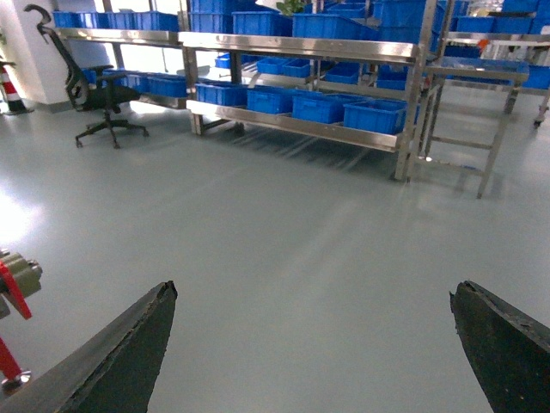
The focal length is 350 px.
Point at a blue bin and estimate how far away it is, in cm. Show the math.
Pixel: (375, 115)
Opposite edges: (345, 114), (405, 118)
Span in pixels = √((405 - 345)² + (118 - 114)²) = 60 px
Actual span ≈ 41.2 cm
Distance = focal length · actual span / span in pixels = 350 · 41.2 / 60 = 240.3 cm
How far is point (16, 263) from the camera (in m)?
0.501
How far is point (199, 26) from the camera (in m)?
2.685
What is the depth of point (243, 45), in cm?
251.9
